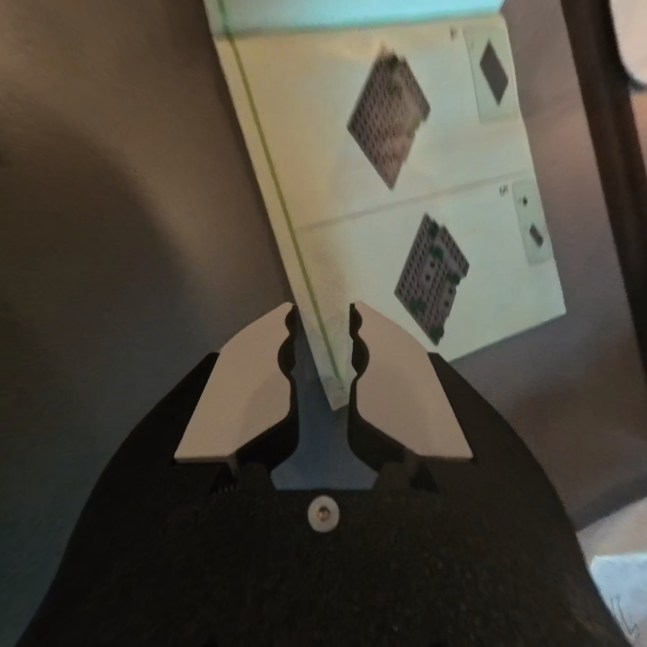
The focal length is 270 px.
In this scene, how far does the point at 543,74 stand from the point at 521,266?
132mm

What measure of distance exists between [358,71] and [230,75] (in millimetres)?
69

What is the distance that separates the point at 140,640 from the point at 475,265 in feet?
0.65

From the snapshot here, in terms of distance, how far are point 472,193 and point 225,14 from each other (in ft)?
0.53

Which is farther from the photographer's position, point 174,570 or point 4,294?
point 4,294

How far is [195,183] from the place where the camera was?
0.448ft

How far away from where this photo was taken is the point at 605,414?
0.656 ft

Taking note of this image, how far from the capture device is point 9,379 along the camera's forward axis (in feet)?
0.40

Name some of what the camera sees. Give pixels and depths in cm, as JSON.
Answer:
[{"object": "booklet", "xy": [385, 210], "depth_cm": 15.7}, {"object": "table", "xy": [122, 210], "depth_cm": 13.0}, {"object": "dark strip", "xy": [615, 175], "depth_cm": 20.0}]

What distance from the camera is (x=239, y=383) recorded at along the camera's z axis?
8.2 centimetres

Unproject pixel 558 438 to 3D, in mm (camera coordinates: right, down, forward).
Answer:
(165, 80, 190)

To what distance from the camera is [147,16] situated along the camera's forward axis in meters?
0.13

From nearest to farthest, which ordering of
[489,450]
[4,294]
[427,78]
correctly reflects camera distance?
[489,450] < [4,294] < [427,78]

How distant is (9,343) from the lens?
120mm

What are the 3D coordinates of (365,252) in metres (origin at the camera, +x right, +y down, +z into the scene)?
(0.024, -0.040, 0.155)

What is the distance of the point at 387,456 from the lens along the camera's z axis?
0.222 ft

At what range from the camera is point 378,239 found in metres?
0.16

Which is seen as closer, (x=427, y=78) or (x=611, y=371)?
(x=427, y=78)
